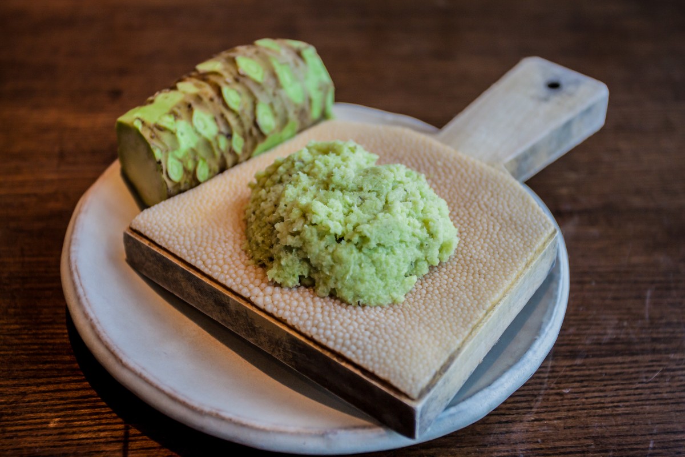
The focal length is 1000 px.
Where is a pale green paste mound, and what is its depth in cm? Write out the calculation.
Pixel: (346, 223)
Edge pixels: (247, 207), (455, 244)
Size in the image = sqrt((455 - 247)**2 + (244 - 207)**2) = 211 px
Real size ~ 5.2 cm
Distance from the camera = focal length * real size / size in the image = 1000 * 5.2 / 211 = 24.6 cm
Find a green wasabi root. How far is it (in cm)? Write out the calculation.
Pixel: (223, 116)
Edge pixels: (123, 168), (322, 63)
Size in the image = sqrt((322 - 123)**2 + (168 - 63)**2) = 225 px
Real size ~ 6.4 cm
Distance from the camera = focal length * real size / size in the image = 1000 * 6.4 / 225 = 28.4 cm
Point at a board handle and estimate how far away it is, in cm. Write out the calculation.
Pixel: (528, 117)
Edge pixels: (448, 144), (608, 91)
Size in the image = sqrt((608 - 448)**2 + (144 - 91)**2) = 169 px
Real size ~ 5.0 cm
Distance from the camera = focal length * real size / size in the image = 1000 * 5.0 / 169 = 29.6 cm
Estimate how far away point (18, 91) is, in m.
0.363
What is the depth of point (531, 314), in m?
0.259
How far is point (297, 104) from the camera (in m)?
0.300
